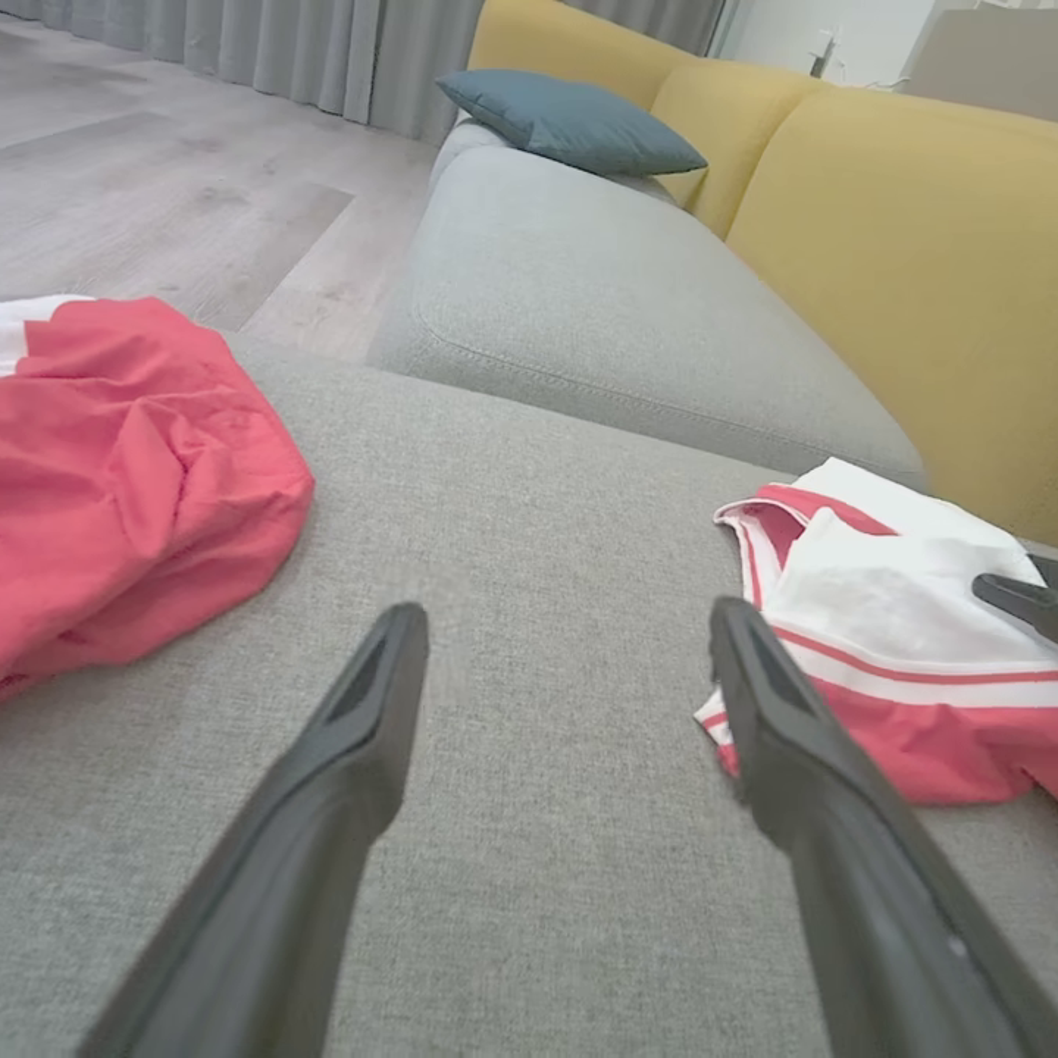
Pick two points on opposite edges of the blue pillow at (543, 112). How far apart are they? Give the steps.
Real size: about 66.3 cm
Endpoints: (440, 78), (703, 166)
Size in pixels = sqrt((703 - 440)^2 + (166 - 78)^2) = 277 px
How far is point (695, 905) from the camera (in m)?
0.20
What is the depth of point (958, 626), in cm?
26.9
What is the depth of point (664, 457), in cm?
44.0
